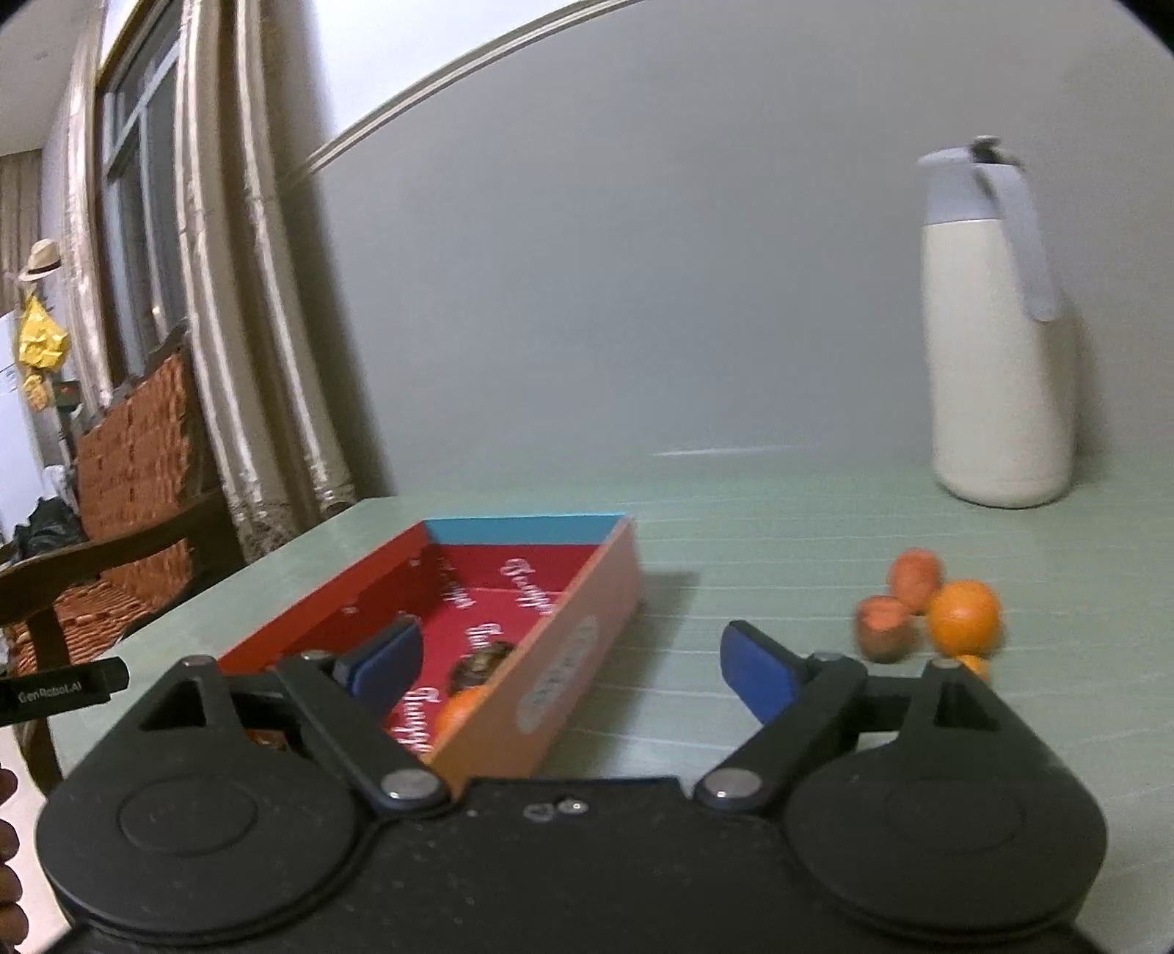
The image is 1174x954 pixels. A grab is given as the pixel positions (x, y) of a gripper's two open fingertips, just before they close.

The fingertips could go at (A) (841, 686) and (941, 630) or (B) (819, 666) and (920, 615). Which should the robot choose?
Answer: B

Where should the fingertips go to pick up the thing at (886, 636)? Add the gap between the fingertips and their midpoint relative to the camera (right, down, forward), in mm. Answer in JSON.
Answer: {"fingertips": [[827, 672], [916, 614]], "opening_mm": 66, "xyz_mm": [146, 69, 230]}

